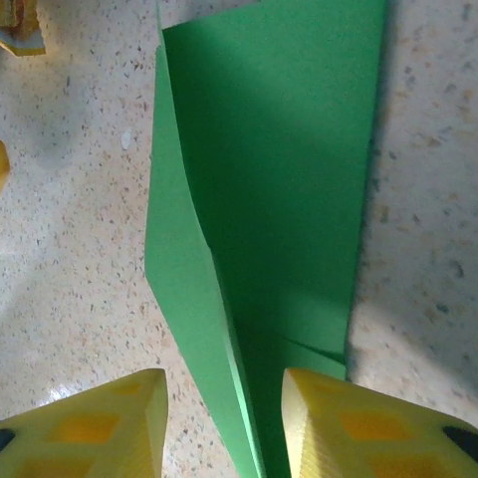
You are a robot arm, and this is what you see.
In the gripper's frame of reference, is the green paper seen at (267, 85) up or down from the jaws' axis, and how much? Up by 0.062m.
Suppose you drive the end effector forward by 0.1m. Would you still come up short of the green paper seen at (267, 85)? No.
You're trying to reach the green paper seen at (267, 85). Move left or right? Right.
